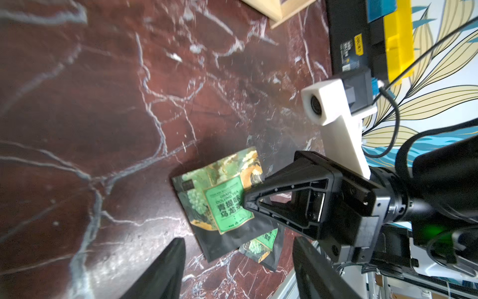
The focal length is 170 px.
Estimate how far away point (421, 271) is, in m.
0.30
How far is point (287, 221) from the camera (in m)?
0.16
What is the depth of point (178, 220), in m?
0.15
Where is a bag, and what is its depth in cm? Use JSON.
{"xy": [209, 188], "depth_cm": 15.0}
